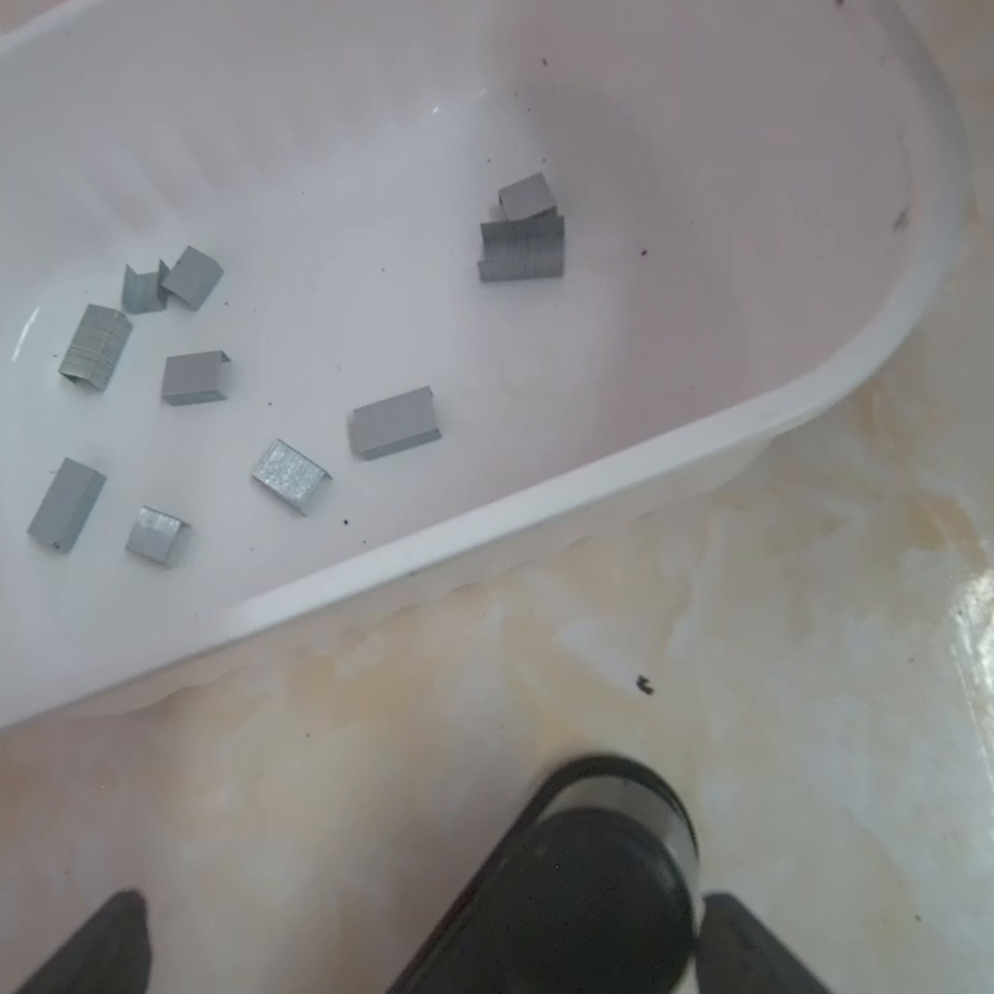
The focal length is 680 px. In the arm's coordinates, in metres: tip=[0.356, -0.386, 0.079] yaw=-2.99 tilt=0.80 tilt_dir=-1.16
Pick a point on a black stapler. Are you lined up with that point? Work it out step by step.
Black stapler: at (530, 987)
Spot straight below the gripper: (429, 918)
Offset right in the picture ≈ 0.015 m
Offset up in the picture ≈ -0.006 m
Picture right, in the arm's axes = (cos(yaw), sin(yaw)) = (cos(-2.99), sin(-2.99)) = (-0.989, -0.151)
Picture up, in the arm's axes = (-sin(yaw), cos(yaw)) = (0.151, -0.989)
Move = offset right * picture right + offset up * picture up = 0.015 * (-0.989, -0.151) + (-0.006) * (0.151, -0.989) = (-0.016, 0.004) m
Target = tip + move = (0.356, -0.386) + (-0.016, 0.004) = (0.340, -0.382) m
Length of the move = sqrt((-0.016)^2 + 0.004^2) = 0.016 m
Lined up (within 0.02 m)? 0.016 < 0.02, so yes
